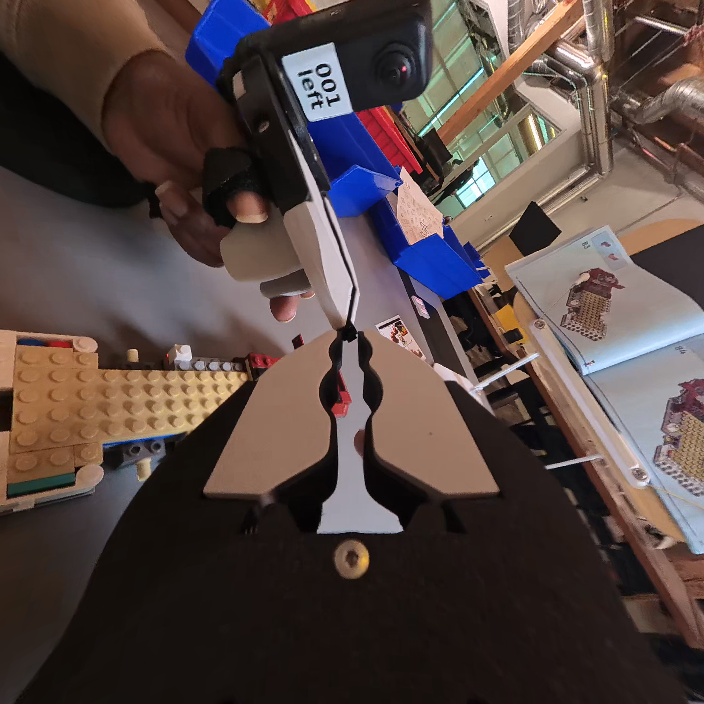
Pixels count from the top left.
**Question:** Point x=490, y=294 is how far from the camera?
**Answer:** about 256.1 cm

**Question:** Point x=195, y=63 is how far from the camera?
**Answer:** about 31.8 cm

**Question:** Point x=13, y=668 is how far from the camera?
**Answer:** about 9.1 cm

